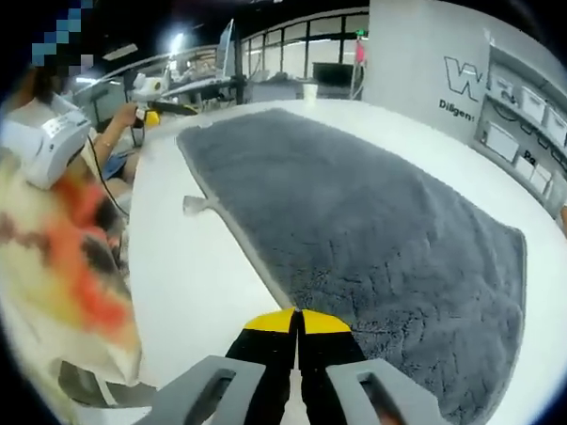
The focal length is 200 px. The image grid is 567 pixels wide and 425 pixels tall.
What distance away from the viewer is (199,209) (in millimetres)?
211

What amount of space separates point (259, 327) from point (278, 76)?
3161 millimetres

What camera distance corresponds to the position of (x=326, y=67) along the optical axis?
285.9cm

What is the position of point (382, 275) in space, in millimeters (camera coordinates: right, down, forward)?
(79, 50, 140)

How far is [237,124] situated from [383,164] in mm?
367

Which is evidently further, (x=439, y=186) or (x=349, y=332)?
(x=439, y=186)

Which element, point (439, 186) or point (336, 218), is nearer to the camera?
point (336, 218)

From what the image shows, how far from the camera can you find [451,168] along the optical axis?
1.129 feet

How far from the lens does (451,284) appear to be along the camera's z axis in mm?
121

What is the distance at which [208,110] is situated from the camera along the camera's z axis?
68.6 centimetres

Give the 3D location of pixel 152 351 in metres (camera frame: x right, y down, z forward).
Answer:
(-0.094, 0.096, 0.092)

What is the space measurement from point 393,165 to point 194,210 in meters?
0.306

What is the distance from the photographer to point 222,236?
0.591 ft

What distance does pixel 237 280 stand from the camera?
0.145 metres

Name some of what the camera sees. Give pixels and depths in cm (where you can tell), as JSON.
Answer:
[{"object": "person", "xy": [64, 248]}, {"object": "small loop tag", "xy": [197, 205], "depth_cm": 21.7}, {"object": "towel", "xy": [373, 230], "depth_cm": 18.0}]

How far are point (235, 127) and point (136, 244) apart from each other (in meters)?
0.378

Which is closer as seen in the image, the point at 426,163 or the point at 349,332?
the point at 349,332

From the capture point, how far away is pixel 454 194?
23.4 centimetres
